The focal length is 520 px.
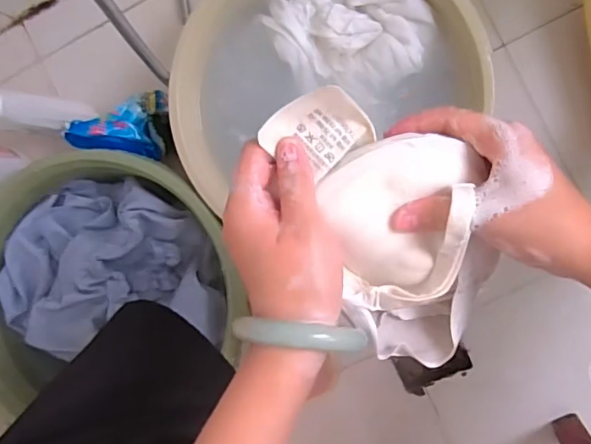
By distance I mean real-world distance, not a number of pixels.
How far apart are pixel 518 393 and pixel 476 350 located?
0.275ft

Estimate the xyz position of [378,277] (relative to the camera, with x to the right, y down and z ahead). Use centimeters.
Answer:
(5.2, 3.4, 32.3)

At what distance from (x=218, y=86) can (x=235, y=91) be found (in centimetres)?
2.0

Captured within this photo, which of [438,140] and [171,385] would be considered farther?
[171,385]

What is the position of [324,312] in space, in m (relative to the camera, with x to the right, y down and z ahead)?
(0.016, 0.047, 0.277)

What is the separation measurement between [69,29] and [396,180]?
0.70 m

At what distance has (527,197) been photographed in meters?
0.27

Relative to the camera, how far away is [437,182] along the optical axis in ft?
0.97

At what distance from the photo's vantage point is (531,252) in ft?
0.89

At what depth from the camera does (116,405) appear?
0.38 meters

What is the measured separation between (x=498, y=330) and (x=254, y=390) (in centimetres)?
52.9

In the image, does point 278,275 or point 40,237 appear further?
point 40,237

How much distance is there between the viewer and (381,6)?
56.8 cm

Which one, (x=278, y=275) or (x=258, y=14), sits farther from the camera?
(x=258, y=14)

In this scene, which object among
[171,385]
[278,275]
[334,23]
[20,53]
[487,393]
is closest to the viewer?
[278,275]

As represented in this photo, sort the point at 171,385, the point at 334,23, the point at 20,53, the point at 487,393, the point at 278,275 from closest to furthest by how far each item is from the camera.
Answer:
1. the point at 278,275
2. the point at 171,385
3. the point at 334,23
4. the point at 487,393
5. the point at 20,53

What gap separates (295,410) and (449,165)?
0.16 meters

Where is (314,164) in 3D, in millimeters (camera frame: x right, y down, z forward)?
(12, -34, 299)

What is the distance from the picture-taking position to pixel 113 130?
692 mm

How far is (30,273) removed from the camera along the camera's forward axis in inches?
28.78

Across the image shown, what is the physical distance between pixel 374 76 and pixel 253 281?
0.39 metres

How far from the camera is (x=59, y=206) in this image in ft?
2.30

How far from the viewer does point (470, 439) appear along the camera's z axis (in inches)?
27.59
